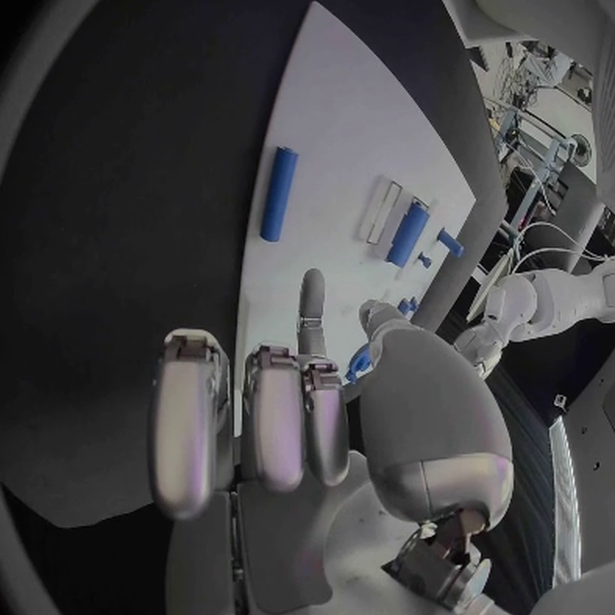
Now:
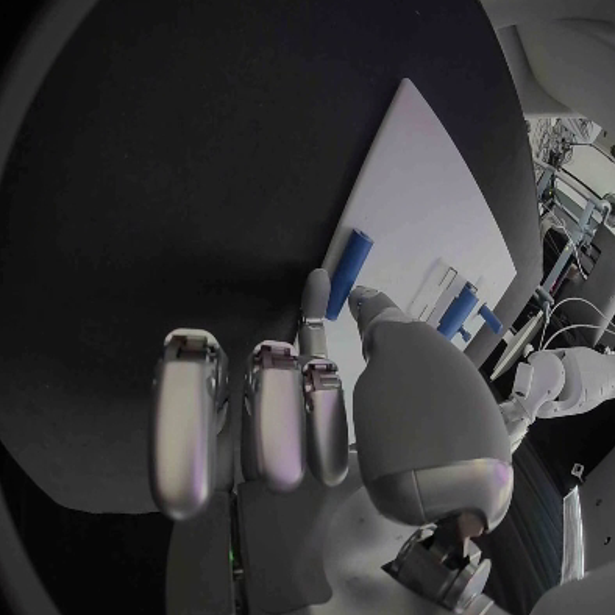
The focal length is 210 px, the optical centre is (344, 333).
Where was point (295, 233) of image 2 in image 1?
[223, 161]
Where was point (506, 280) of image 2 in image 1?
[465, 205]
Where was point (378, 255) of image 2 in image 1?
[309, 170]
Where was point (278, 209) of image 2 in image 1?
[203, 141]
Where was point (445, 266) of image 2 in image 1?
[387, 181]
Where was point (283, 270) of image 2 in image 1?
[216, 200]
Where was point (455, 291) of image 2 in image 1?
[403, 208]
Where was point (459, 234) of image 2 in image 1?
[400, 150]
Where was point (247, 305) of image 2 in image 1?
[186, 241]
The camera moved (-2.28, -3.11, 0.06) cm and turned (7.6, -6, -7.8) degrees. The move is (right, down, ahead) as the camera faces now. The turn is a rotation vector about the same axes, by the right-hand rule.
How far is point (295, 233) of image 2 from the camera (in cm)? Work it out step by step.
Match in image 1: (223, 161)
Lens distortion: too large to triangulate
Estimated depth ≈ 11.4 cm
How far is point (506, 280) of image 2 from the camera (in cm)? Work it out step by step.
Match in image 1: (465, 205)
Lens distortion: too large to triangulate
Estimated depth ≈ 30.6 cm
